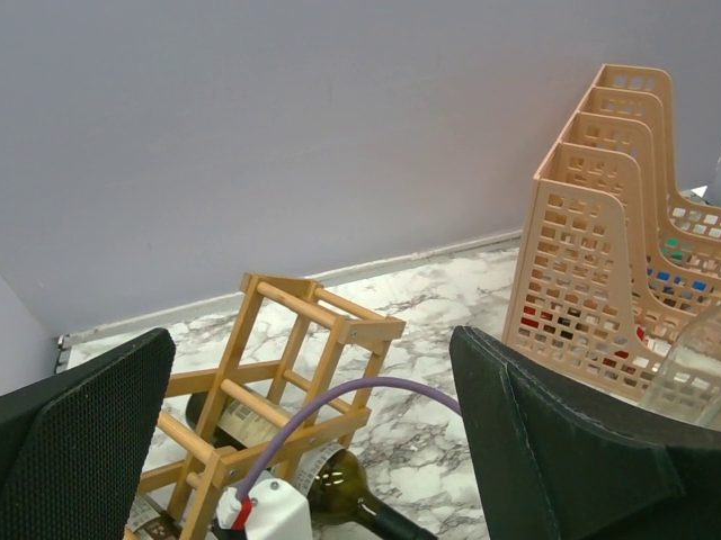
After the wrist spins the camera 180 degrees about its viewing axis, where does the wine rack at (215,467) appear, right or left? Answer: right
Of the right or left border of the picture, which does the wine rack at (215,467) sit away from? Answer: right
If the image were mistakenly rotated 180 degrees, which side of centre would the bottle at (717,349) land on, right or left? Answer: left
